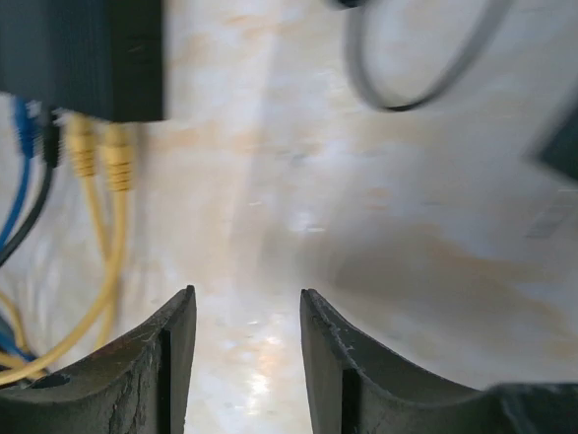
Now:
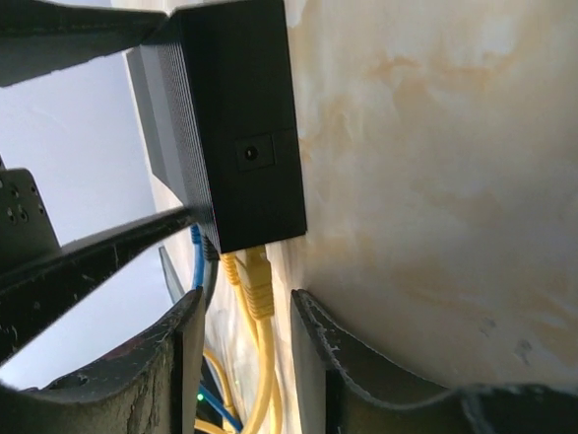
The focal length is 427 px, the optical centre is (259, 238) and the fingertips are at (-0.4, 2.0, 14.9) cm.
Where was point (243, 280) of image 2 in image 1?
[106, 160]
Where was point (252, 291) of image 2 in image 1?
[117, 167]
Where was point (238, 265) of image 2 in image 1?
[100, 149]
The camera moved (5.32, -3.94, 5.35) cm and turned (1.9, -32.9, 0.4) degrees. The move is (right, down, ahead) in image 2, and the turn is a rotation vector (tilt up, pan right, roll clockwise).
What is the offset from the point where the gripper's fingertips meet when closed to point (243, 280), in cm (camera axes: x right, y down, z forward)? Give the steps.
Match in image 1: (106, 160)
Lens distortion: small
Without the rotation = (106, 160) rotated by (-1.9, 32.9, -0.4) degrees = (359, 177)
Shift in x = 359 - 243 = 116 px
Pixels from centre = 359 - 259 = 100 px
Depth = (focal length * move right - pixels from centre * move ahead) / shift = (427 * 5.32 - 100 * 5.35) / 116 = (2271.64 - 535) / 116 = 1736.64 / 116 = 15.0 cm
Right of the camera = (x - centre x) * depth / focal length = (243 - 259) * 15.0 / 427 = -0.6 cm
Down from the camera = (y - centre y) * depth / focal length = (280 - 238) * 15.0 / 427 = 1.5 cm
From the fingertips = (right, down, depth) - fingertips = (-0.6, 1.5, 15.0) - (-0.4, 2.0, 14.9) = (-0.2, -0.5, 0.1) cm
Between the fingers? maybe
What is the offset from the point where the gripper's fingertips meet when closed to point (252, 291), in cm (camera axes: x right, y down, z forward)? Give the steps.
Match in image 1: (117, 167)
Lens distortion: small
Without the rotation = (117, 167) rotated by (-1.9, 32.9, -0.4) degrees = (369, 183)
Shift in x = 369 - 252 = 117 px
Pixels from centre = 369 - 259 = 110 px
Depth = (focal length * move right - pixels from centre * move ahead) / shift = (427 * 5.32 - 110 * 5.35) / 117 = (2271.64 - 588.5) / 117 = 1683.14 / 117 = 14.4 cm
Right of the camera = (x - centre x) * depth / focal length = (252 - 259) * 14.4 / 427 = -0.2 cm
Down from the camera = (y - centre y) * depth / focal length = (291 - 238) * 14.4 / 427 = 1.8 cm
From the fingertips = (right, down, depth) - fingertips = (-0.2, 1.8, 14.4) - (-0.4, 2.0, 14.9) = (0.2, -0.2, -0.5) cm
Between the fingers? yes
